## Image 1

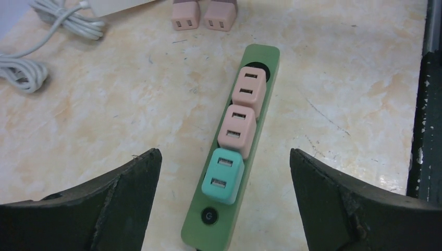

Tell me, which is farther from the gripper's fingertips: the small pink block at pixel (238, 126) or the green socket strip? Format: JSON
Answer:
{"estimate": "green socket strip"}
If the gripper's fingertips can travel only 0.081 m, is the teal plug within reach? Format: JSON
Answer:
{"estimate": true}
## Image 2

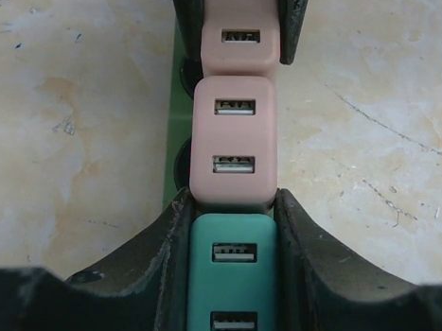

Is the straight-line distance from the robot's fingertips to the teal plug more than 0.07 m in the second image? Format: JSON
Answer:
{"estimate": false}
